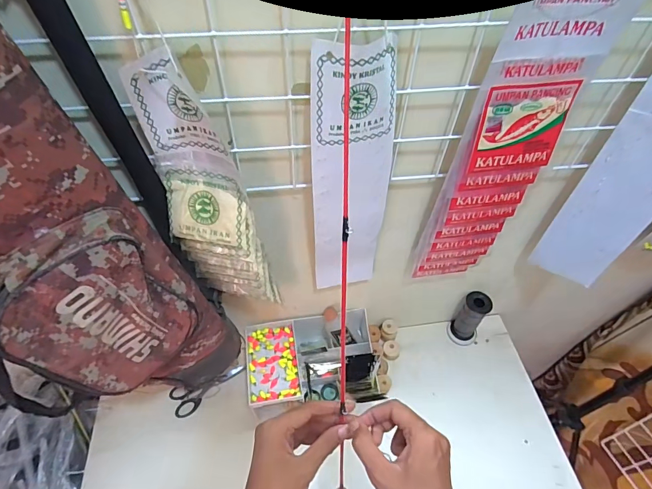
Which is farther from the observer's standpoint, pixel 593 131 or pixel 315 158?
pixel 593 131

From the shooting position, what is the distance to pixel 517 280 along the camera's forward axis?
73.3cm

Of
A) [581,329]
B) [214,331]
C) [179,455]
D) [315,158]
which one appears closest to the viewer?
[315,158]

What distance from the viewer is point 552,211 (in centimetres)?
58.1

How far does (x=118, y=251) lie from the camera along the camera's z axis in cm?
35.9

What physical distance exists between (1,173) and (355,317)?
0.61 meters

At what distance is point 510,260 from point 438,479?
448 millimetres

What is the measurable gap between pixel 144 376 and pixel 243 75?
36.7 cm

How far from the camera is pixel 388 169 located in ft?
1.46

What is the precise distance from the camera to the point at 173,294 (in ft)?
1.48

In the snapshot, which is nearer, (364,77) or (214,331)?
(364,77)

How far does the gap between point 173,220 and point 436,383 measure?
0.57 metres

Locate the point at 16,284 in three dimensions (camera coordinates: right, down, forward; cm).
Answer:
(-25.7, 3.3, 32.2)

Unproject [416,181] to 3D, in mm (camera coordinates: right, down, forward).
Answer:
(119, -82, 509)

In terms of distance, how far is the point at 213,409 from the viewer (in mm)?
715

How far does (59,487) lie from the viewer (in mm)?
604

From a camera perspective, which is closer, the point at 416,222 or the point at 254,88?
the point at 254,88

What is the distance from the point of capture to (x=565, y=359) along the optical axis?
3.598 ft

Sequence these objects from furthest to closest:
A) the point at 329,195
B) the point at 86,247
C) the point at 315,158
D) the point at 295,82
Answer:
1. the point at 329,195
2. the point at 315,158
3. the point at 295,82
4. the point at 86,247

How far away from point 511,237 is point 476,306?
0.16 metres

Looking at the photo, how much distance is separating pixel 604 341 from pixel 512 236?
1.809ft

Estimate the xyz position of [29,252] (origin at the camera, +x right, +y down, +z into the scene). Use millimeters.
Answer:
(-249, 6, 324)

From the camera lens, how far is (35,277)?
1.077 feet
